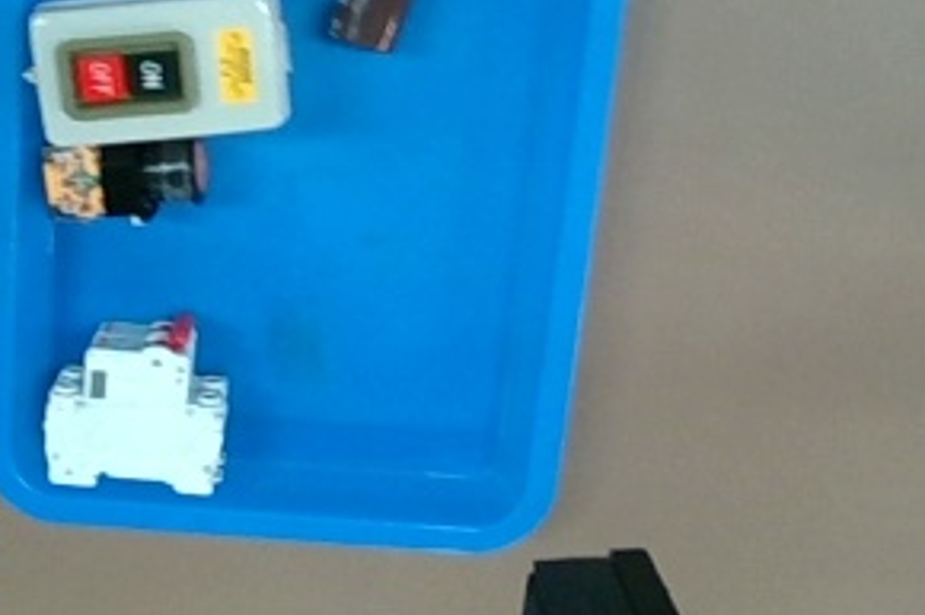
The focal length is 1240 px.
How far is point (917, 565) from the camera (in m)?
0.611
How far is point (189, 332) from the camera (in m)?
0.562
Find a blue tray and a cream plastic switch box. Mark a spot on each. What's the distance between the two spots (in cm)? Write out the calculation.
Blue tray: pixel (381, 259), depth ≈ 57.1 cm
Cream plastic switch box: pixel (183, 62), depth ≈ 49.5 cm
Offset in the image plane ≈ 11.8 cm
Depth offset = 57.1 − 49.5 = 7.6 cm
Total distance = √(offset in the image plane² + depth offset²) = √(11.8² + 7.6²) = 14.0 cm
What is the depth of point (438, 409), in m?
0.590
